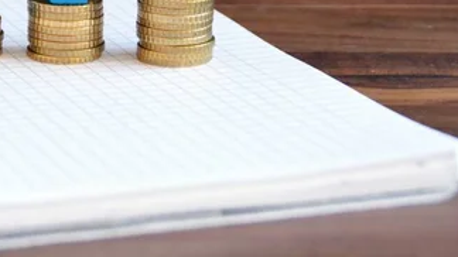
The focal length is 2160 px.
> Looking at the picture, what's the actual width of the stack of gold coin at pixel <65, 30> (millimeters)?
19
